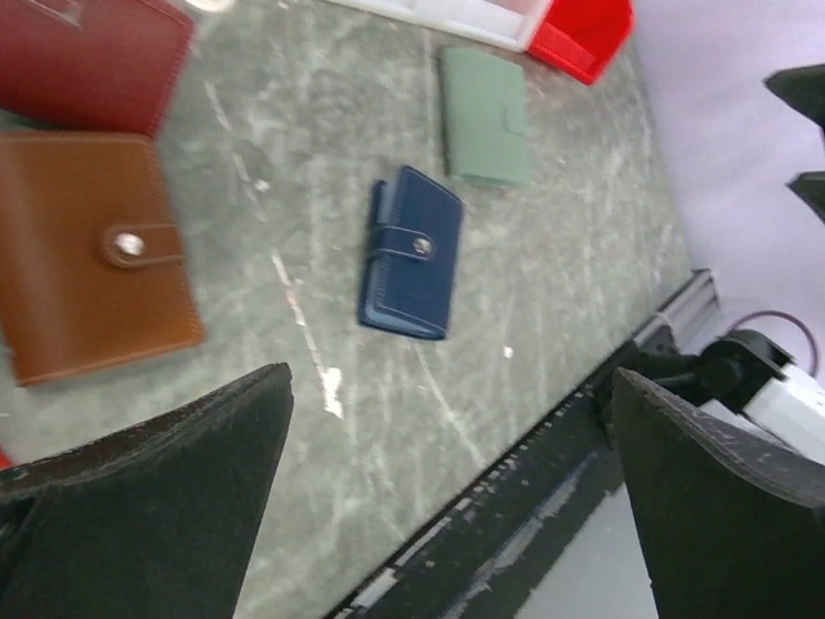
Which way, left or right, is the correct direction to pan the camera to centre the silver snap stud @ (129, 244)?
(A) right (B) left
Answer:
(B) left
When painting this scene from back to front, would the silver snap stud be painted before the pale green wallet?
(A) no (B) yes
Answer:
(A) no
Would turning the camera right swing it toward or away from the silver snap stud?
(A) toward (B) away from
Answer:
(B) away from
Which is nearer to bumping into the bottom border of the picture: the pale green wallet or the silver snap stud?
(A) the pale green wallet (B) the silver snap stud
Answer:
(B) the silver snap stud
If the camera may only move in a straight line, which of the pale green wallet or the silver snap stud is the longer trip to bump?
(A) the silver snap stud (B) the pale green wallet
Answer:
(B) the pale green wallet
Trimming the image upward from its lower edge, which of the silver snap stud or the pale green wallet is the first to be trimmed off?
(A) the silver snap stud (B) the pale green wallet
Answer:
(A) the silver snap stud
